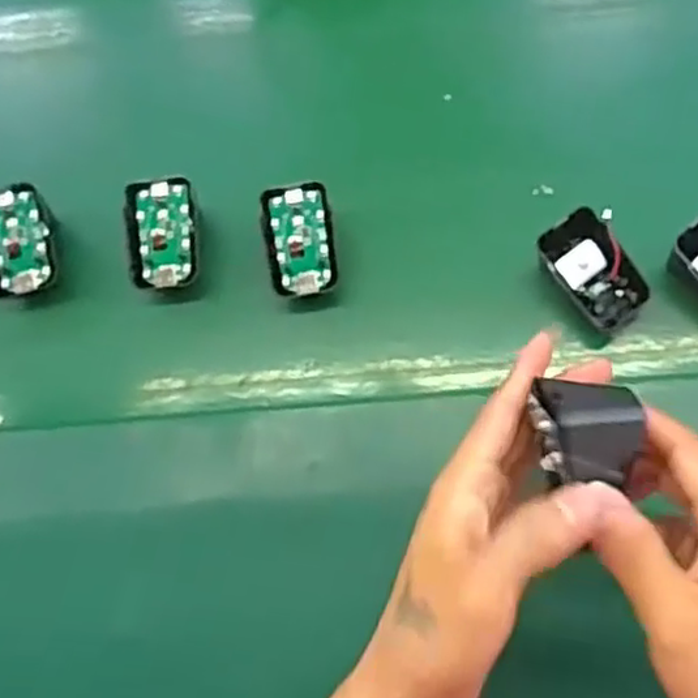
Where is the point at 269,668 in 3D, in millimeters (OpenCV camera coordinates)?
(-37, 167, 473)

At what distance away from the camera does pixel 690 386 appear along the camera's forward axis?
448 millimetres

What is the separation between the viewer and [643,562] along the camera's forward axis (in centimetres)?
31.5

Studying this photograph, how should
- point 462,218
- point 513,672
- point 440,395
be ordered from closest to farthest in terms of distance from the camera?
point 513,672, point 440,395, point 462,218

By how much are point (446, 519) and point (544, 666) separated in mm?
143

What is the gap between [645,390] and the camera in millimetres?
445

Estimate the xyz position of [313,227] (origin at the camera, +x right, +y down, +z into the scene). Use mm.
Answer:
(-19, -77, 505)

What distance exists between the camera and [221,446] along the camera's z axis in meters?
0.492

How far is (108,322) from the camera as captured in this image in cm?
57.8

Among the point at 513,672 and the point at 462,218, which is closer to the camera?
the point at 513,672

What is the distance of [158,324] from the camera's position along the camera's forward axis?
1.948 feet

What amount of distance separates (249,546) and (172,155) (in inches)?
13.83

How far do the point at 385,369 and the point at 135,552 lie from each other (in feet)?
0.561

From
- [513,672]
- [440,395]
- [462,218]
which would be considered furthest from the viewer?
[462,218]

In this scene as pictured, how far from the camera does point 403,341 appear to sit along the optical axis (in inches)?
29.19

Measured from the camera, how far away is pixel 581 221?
0.470 metres

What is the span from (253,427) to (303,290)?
0.084 metres

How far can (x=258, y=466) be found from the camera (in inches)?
19.07

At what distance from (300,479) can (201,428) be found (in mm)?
68

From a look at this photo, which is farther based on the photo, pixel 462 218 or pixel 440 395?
pixel 462 218

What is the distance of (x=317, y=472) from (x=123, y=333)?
195 millimetres

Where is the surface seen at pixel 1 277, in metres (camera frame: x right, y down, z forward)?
(-0.210, -0.049, 0.539)
